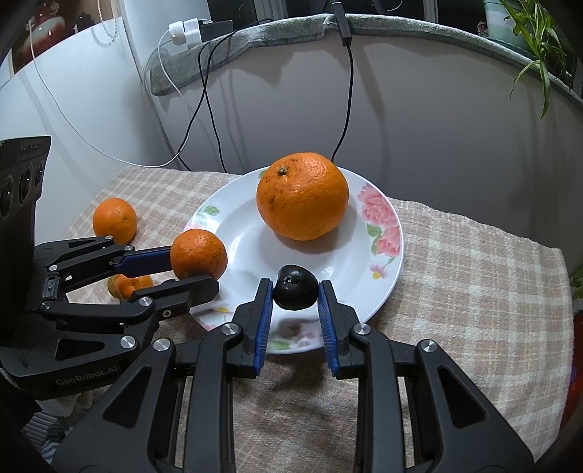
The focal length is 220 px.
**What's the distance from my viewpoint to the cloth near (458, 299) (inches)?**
5.3 in

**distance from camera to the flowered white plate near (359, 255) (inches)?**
6.3 in

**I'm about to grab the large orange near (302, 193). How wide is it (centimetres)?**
6.8 cm

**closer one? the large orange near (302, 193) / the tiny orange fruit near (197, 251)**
The tiny orange fruit

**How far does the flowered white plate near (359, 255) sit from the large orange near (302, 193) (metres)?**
0.062 m

